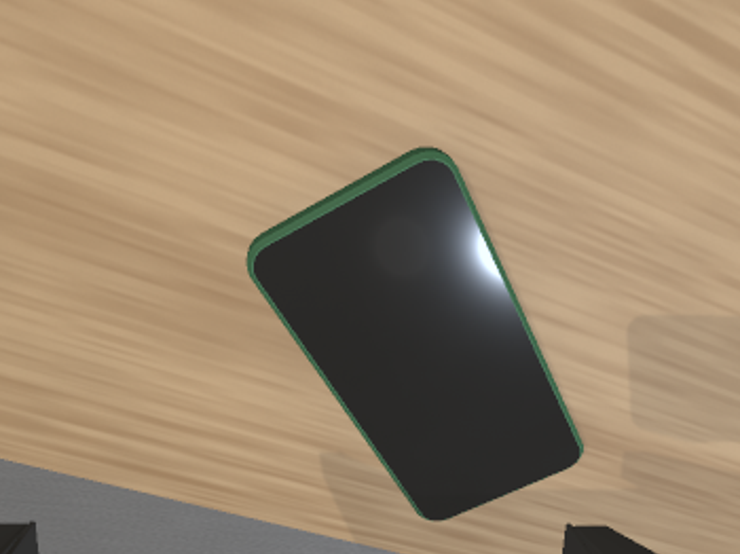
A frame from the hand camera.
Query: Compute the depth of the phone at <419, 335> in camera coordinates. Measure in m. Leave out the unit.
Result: 0.190
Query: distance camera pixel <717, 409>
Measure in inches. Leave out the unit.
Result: 9.3
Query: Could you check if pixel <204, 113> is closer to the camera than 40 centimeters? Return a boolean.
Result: true
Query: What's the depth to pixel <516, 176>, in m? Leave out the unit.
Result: 0.178
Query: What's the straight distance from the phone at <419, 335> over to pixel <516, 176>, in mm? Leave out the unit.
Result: 58
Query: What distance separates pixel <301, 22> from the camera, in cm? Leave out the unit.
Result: 14.8
